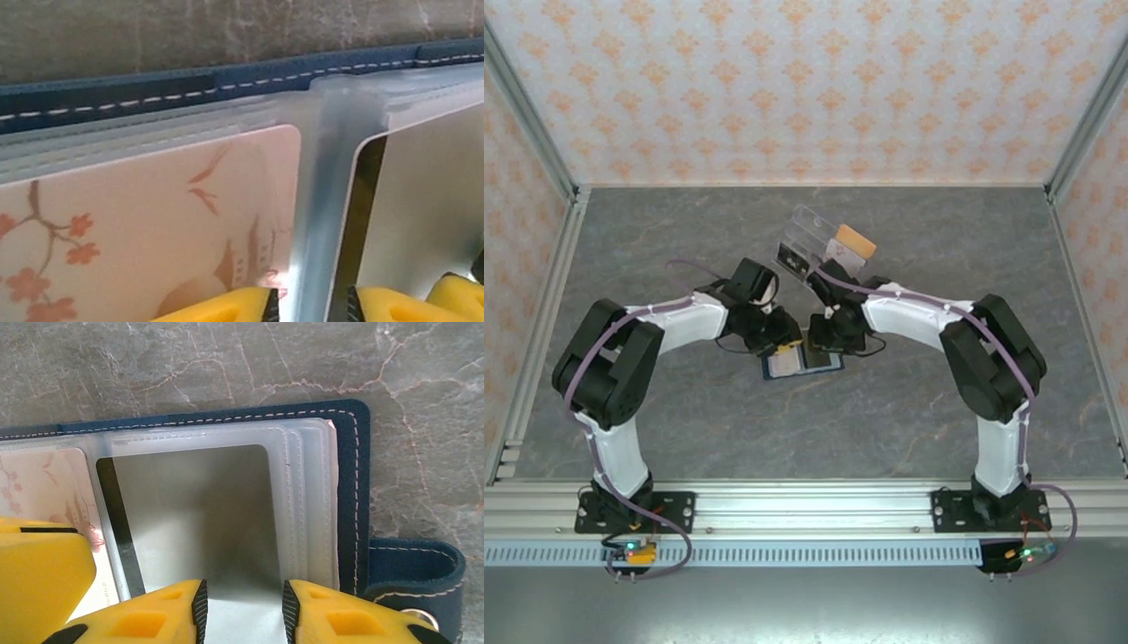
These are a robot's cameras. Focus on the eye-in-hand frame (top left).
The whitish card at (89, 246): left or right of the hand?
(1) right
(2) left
(2)

